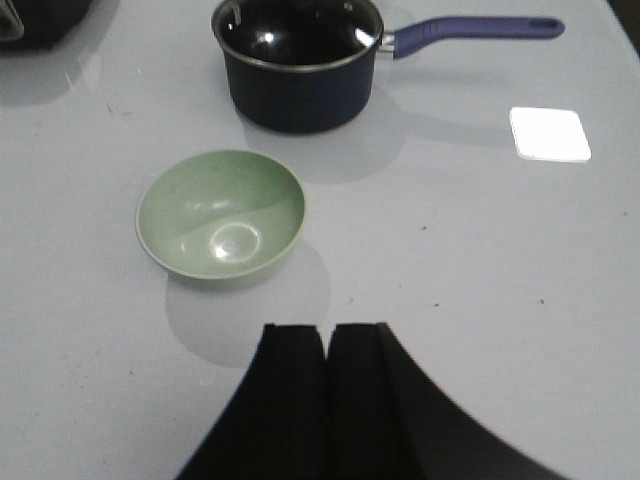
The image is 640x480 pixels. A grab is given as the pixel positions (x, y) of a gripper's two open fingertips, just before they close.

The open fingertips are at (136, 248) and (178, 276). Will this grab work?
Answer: No

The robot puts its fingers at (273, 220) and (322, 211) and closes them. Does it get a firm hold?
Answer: Yes

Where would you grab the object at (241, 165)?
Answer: [[268, 218], [326, 208]]

